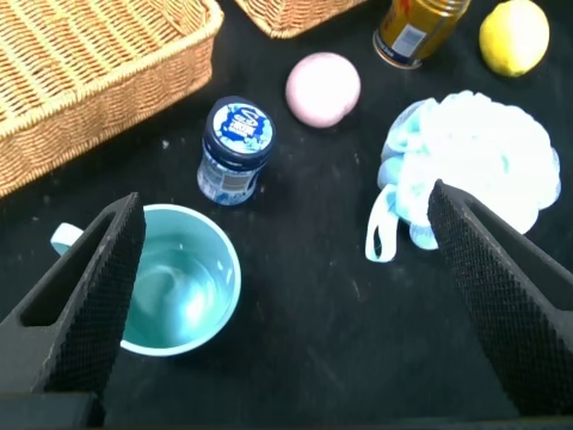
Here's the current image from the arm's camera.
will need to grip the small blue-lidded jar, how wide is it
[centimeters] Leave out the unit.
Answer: 4
